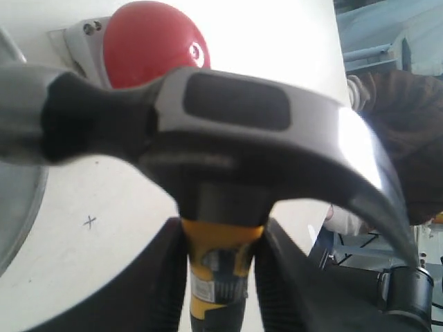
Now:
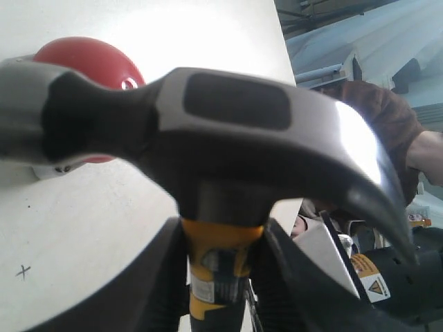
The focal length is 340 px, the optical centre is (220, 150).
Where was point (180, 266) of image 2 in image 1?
on the gripper
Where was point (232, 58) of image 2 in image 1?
[282, 31]
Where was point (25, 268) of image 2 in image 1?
[91, 218]
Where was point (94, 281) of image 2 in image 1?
[148, 237]
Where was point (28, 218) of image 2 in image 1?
[95, 173]
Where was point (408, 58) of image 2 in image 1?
out of view
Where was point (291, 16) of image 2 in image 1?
out of view
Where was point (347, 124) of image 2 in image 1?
on the gripper
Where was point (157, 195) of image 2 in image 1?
hidden
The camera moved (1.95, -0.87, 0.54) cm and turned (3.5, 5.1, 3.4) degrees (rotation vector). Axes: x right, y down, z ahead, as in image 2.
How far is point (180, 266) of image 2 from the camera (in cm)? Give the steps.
In image 1: it moves with the camera, so can't triangulate
Estimated depth ≈ 10.0 cm
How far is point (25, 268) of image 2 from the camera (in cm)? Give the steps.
In image 1: (91, 218)
Lens distortion: small
Corrected for the turn = (91, 218) rotated by (-3.5, -5.1, -3.4) degrees = (58, 252)
Parallax in x = 58 - 25 = 33 px
Pixels from centre = 58 - 220 = -162 px
Depth = (focal length · move right - pixels from centre · move ahead) / parallax = (340 · 1.95 - (-162) · 0.54) / 33 = (663 - (-87.48)) / 33 = 750.48 / 33 = 22.7 cm
